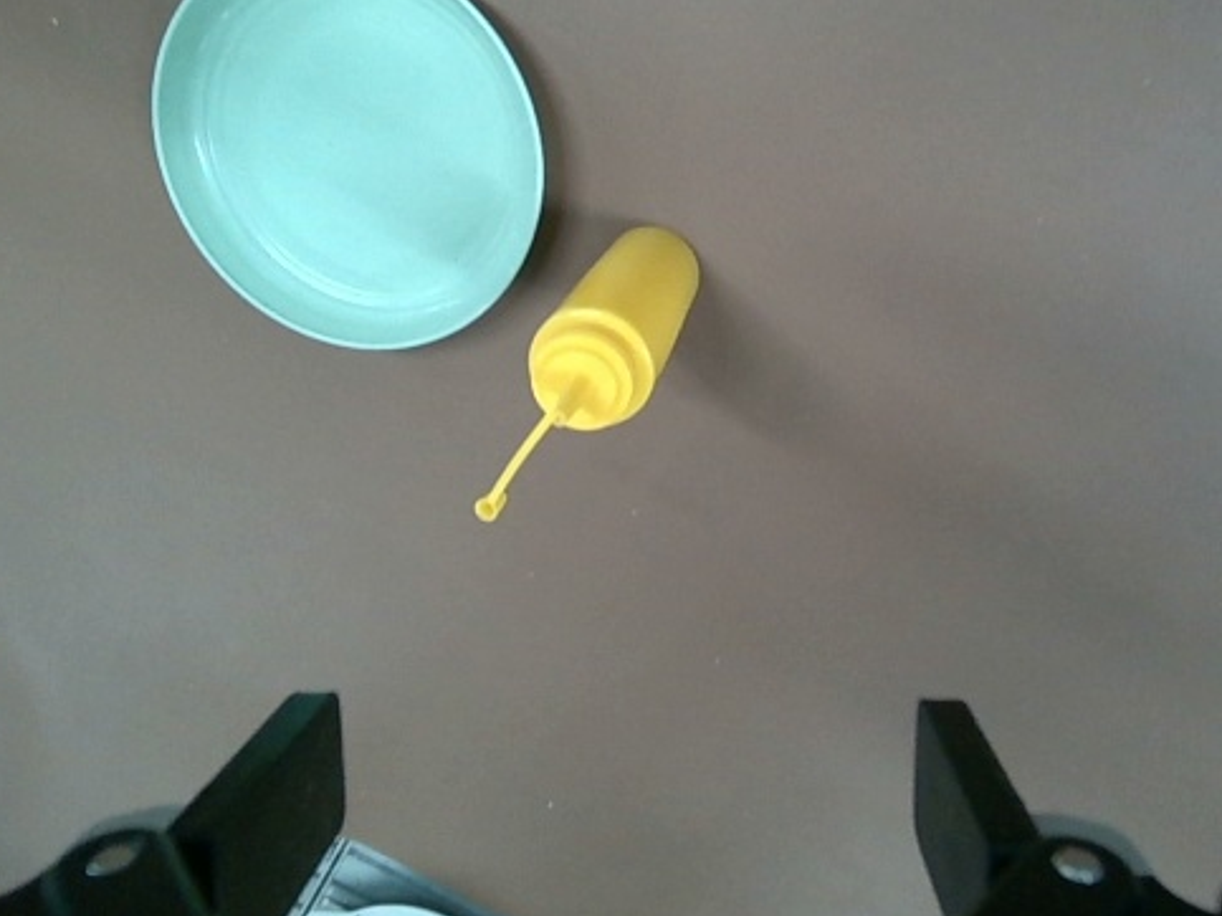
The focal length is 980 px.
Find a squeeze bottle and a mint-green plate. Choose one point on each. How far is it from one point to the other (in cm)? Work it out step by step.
Squeeze bottle: at (598, 358), depth ≈ 35.6 cm
Mint-green plate: at (350, 150), depth ≈ 49.0 cm
Offset across the image ≈ 17.4 cm
Depth offset = 49.0 - 35.6 = 13.4 cm
Distance = √(offset across the image² + depth offset²) = √(17.4² + 13.4²) = 22.0 cm
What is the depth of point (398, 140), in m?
0.48
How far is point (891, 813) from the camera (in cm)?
60.0
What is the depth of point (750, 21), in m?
0.44
